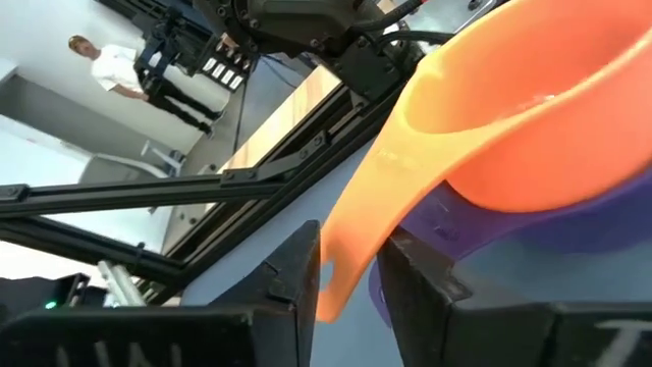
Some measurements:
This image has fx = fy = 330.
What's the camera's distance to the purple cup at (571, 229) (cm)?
I'd estimate 13.7 cm.
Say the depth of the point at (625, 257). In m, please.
I'd estimate 0.123 m.
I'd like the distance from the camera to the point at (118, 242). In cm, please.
I'd say 38.7 cm.
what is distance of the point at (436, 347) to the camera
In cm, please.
6.8 cm, roughly.
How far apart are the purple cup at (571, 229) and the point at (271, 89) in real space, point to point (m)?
Roughly 3.261 m in a straight line.
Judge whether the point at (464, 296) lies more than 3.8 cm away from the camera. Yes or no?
yes
